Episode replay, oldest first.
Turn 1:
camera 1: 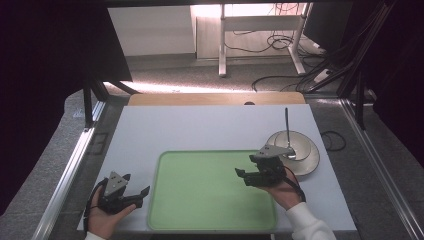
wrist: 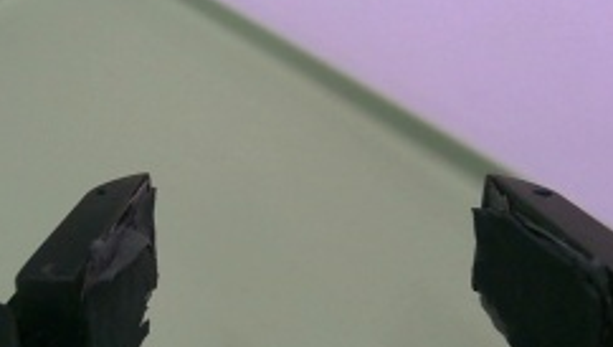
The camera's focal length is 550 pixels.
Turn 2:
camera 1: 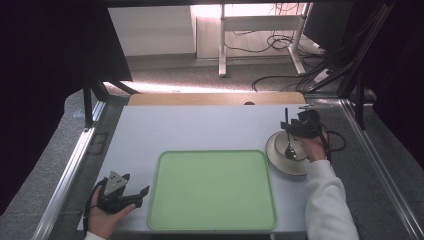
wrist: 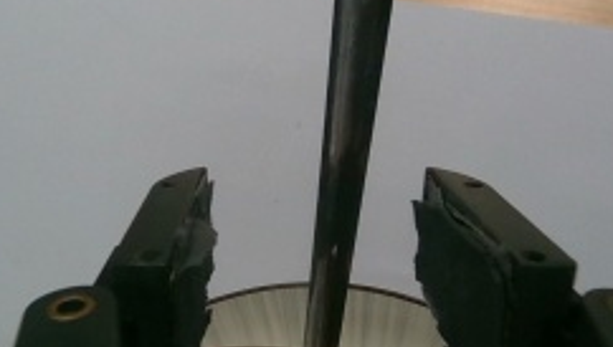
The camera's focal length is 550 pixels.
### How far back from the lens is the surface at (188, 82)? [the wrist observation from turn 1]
About 27.2 centimeters.

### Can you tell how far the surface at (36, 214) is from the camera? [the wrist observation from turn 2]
It's 22.5 centimeters away.

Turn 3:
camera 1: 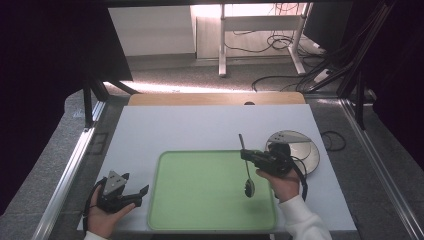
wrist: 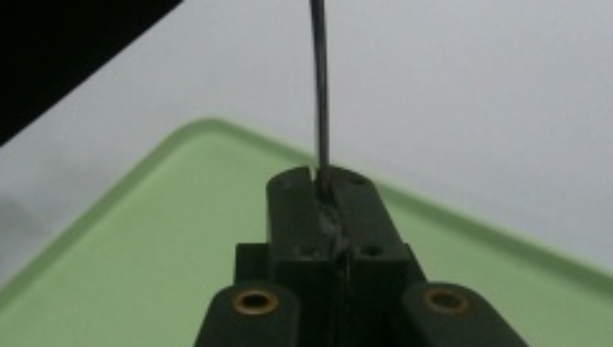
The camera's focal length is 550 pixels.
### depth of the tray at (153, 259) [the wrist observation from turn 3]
33.9 centimeters, roughly.

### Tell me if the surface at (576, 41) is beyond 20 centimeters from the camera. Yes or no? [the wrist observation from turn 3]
yes

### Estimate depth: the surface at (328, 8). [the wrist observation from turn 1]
Maybe 30.4 centimeters.

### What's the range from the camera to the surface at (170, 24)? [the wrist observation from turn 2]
Close to 28.2 centimeters.

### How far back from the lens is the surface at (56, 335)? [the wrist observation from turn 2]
Close to 6.2 centimeters.

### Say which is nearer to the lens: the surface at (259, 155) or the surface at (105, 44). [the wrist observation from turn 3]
I'd say the surface at (259, 155).

